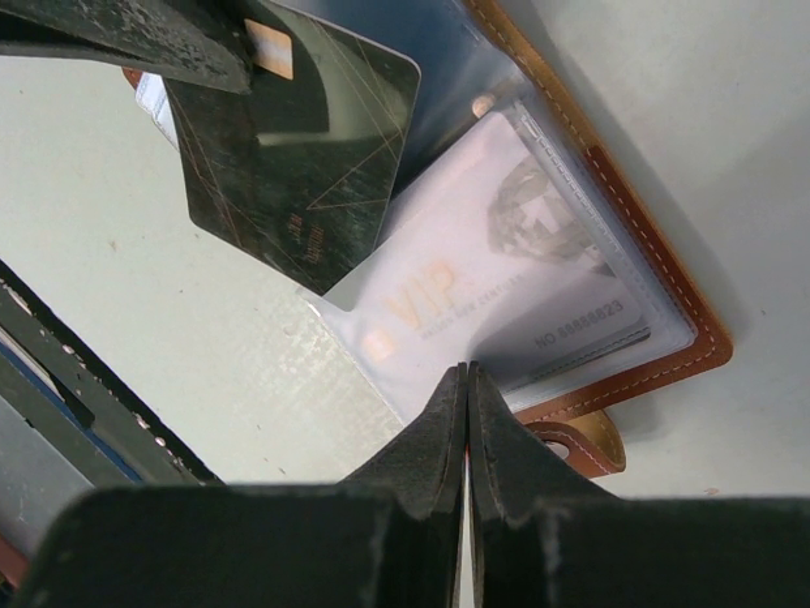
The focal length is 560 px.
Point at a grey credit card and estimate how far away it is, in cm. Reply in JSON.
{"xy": [294, 144], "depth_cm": 11.9}
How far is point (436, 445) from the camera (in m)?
0.091
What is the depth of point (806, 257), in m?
0.113
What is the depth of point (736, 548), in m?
0.031
